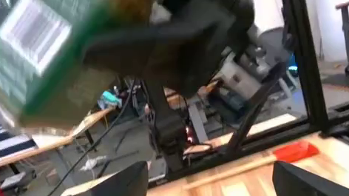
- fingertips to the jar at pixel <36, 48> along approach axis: 1 cm.
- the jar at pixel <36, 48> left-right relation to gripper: Left.
